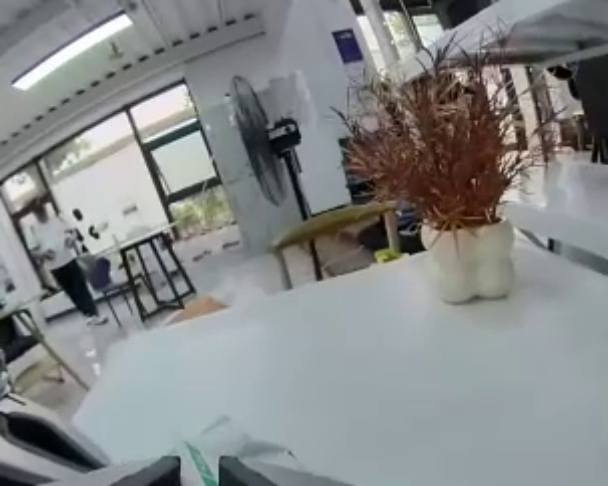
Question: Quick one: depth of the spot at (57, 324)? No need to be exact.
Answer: 3.2 m

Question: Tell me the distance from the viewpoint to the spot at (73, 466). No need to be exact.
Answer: 0.1 m

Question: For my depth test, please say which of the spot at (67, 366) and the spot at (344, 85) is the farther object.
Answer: the spot at (344, 85)

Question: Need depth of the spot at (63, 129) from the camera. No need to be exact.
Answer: 3.4 m

